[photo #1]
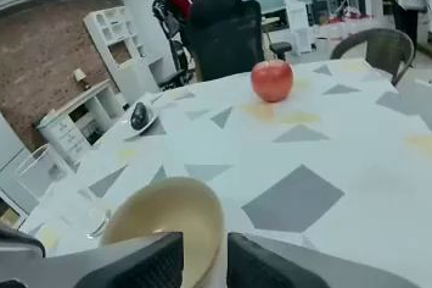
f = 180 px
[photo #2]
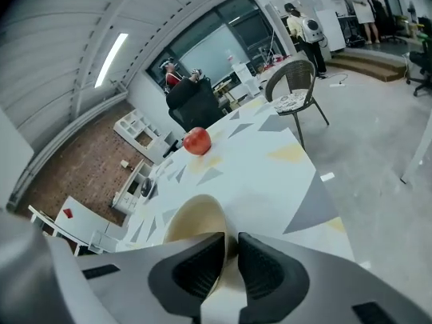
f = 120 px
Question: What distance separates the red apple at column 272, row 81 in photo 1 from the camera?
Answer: 300 mm

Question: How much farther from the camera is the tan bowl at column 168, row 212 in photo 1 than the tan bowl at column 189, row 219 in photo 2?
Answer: 28 mm

